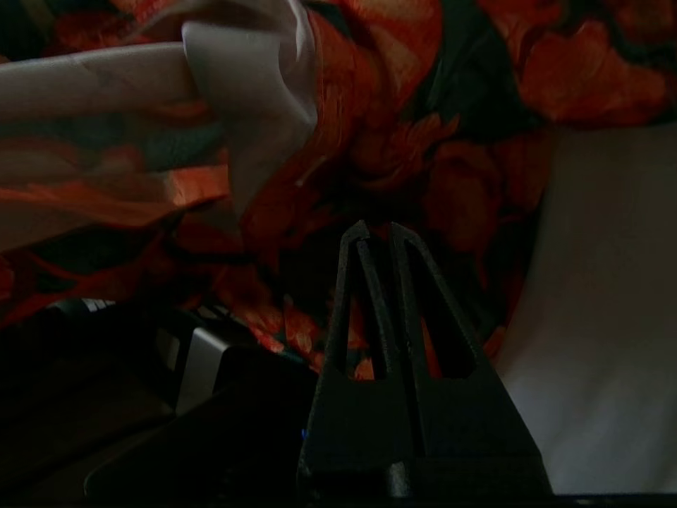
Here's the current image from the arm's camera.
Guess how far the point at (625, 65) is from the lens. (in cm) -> about 22.6 centimeters
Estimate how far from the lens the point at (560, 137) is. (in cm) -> about 27.8 centimeters
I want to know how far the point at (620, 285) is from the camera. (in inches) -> about 11.2 inches
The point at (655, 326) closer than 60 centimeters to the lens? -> yes
